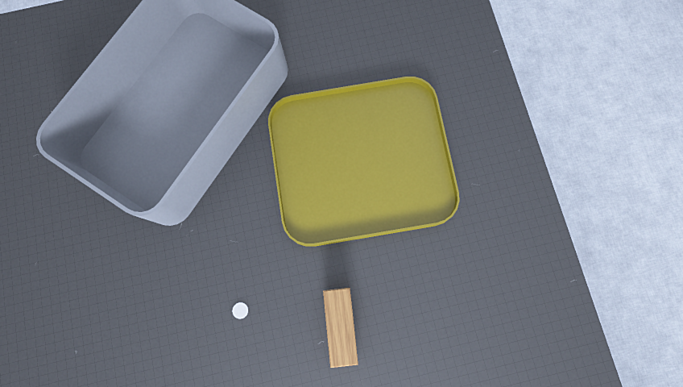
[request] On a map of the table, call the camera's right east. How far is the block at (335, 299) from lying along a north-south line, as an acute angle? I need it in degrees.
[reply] 1 degree
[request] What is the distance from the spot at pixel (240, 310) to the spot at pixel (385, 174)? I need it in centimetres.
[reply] 24.4 cm
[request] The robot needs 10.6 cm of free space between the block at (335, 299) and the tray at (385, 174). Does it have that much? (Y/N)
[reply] N
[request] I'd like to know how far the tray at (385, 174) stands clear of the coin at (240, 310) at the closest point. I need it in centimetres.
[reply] 9.5 cm
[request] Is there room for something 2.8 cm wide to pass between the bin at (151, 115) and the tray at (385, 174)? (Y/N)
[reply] N
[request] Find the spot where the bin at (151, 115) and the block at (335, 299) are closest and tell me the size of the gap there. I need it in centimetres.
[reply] 19.6 cm
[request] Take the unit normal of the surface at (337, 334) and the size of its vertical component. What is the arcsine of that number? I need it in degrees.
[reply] 90 degrees
